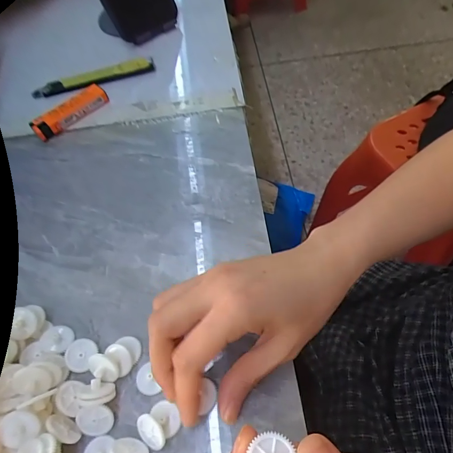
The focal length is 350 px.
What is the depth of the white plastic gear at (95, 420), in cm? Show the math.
Edge pixels: (75, 420), (114, 420)
Actual span across the view ≈ 2.4 cm
Span in pixels = 114 - 75 = 39 px
Distance = focal length * actual span / span in pixels = 350 * 2.4 / 39 = 21.5 cm
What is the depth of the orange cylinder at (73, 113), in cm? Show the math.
Edge pixels: (35, 133), (104, 91)
Actual span across the view ≈ 8.3 cm
Span in pixels = sqrt((104 - 35)^2 + (133 - 91)^2) = 81 px
Distance = focal length * actual span / span in pixels = 350 * 8.3 / 81 = 35.9 cm
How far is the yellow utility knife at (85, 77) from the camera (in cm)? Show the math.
Edge pixels: (32, 92), (153, 62)
Actual span across the view ≈ 13.6 cm
Span in pixels = sqrt((153 - 32)^2 + (92 - 62)^2) = 125 px
Distance = focal length * actual span / span in pixels = 350 * 13.6 / 125 = 38.1 cm
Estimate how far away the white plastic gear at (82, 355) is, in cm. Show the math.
Edge pixels: (81, 338), (81, 373)
Actual span across the view ≈ 2.4 cm
Span in pixels = 373 - 338 = 35 px
Distance = focal length * actual span / span in pixels = 350 * 2.4 / 35 = 24.0 cm
